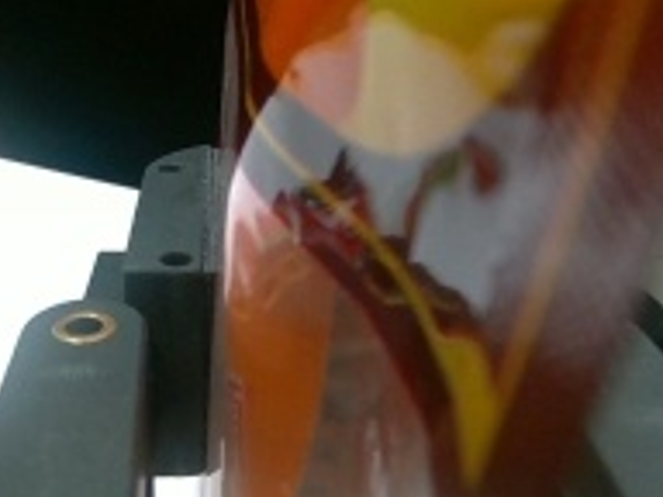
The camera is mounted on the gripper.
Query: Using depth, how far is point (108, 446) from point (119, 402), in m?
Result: About 0.006 m apart.
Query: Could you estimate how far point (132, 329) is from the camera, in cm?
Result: It's about 7.7 cm away.
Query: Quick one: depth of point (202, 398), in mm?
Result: 89 mm, roughly.
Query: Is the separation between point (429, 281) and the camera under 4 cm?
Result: Nope
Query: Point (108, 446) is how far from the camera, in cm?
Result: The depth is 6.0 cm.
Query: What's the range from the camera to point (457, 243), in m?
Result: 0.064 m or so.
